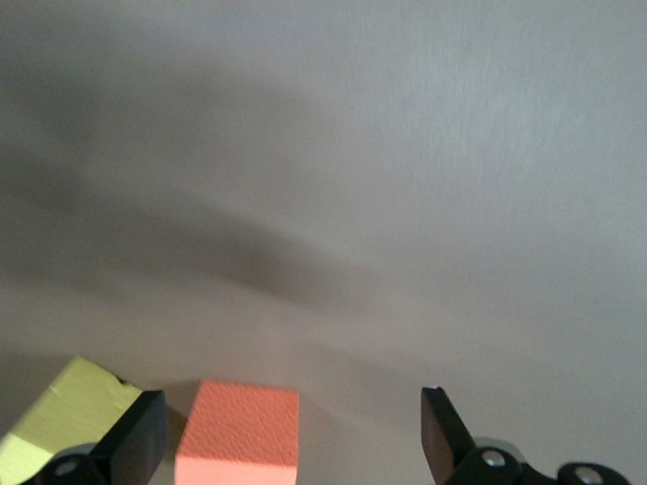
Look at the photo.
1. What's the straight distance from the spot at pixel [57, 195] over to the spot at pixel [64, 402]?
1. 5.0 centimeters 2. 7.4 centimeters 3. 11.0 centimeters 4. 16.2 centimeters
3
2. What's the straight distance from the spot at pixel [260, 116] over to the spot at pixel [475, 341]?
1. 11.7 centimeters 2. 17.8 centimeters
2
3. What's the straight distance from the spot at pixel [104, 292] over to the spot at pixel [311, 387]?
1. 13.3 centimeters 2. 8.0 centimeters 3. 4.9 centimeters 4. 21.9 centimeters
1
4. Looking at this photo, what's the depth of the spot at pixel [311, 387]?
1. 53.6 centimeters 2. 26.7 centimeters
2
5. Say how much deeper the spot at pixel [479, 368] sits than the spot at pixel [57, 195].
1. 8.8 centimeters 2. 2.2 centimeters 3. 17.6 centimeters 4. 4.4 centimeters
4
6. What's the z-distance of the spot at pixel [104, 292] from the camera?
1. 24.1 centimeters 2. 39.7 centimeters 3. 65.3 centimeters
1
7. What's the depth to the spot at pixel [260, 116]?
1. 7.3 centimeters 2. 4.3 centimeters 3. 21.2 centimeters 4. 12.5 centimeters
3
